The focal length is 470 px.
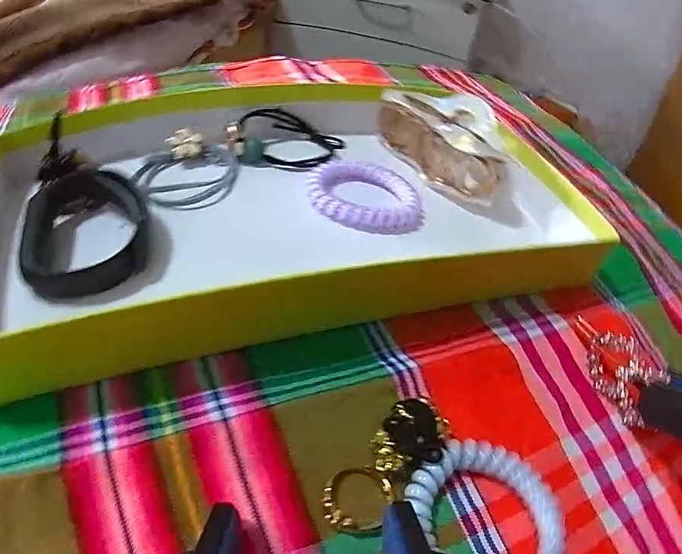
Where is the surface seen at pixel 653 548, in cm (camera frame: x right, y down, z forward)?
(11.8, 8.9, 12.3)

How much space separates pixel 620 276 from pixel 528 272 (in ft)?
0.30

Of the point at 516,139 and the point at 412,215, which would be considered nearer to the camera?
the point at 412,215

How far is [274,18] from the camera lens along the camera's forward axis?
2.720 feet

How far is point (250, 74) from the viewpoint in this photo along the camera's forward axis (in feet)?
1.08

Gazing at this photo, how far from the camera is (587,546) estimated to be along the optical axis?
0.397 ft

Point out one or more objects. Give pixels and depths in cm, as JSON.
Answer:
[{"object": "pale blue coil wristband", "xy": [492, 527], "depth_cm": 12.3}]

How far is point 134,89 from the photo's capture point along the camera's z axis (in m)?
0.30

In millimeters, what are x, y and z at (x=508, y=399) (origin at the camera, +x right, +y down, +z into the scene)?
(61, 41, 158)

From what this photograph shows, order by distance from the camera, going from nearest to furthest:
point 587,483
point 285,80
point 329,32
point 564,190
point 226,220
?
point 587,483
point 226,220
point 564,190
point 285,80
point 329,32

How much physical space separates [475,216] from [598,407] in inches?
4.46

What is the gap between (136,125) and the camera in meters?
0.22

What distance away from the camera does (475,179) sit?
0.23m

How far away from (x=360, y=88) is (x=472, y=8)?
26.44 inches

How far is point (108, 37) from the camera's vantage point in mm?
477

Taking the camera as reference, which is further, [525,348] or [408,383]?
[525,348]

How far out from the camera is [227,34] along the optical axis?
771 millimetres

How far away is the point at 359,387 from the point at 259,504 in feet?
0.17
